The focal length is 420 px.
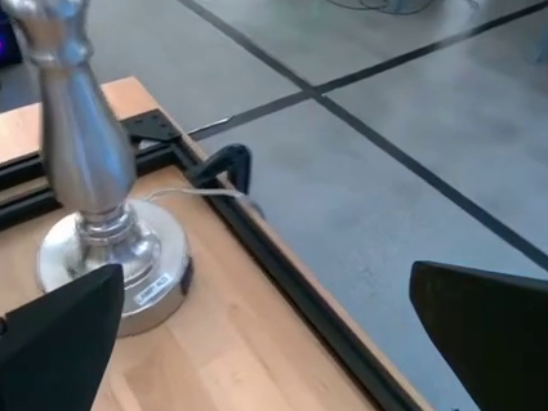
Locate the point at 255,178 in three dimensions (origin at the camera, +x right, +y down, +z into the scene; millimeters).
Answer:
(-79, -111, 1728)

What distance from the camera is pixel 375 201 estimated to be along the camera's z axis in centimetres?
169.8

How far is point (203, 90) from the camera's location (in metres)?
2.128

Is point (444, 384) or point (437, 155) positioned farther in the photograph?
point (437, 155)

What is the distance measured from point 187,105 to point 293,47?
84.1 cm

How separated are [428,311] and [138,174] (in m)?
0.400

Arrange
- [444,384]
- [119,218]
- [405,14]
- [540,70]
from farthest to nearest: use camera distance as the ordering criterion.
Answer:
[405,14] > [540,70] > [444,384] > [119,218]

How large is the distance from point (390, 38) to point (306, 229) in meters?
1.687

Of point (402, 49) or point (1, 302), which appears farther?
point (402, 49)

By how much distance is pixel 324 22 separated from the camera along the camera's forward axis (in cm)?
275.0

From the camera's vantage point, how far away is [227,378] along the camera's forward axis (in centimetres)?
32.0

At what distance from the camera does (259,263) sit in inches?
15.59

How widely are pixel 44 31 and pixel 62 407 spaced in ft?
0.627

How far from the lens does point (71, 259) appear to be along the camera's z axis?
327 mm

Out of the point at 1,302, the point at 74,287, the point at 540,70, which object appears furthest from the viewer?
the point at 540,70

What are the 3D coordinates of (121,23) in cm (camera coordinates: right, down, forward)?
(-95.7, -114.3, 255.5)

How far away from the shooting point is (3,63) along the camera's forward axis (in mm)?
2051

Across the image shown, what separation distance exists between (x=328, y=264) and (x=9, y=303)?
1.209 meters

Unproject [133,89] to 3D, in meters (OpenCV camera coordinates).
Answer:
(-0.194, -0.159, 0.561)

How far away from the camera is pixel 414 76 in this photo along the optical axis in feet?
7.805

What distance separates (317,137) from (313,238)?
0.594 m

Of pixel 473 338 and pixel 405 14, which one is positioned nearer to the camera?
pixel 473 338

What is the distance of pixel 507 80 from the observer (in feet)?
7.957
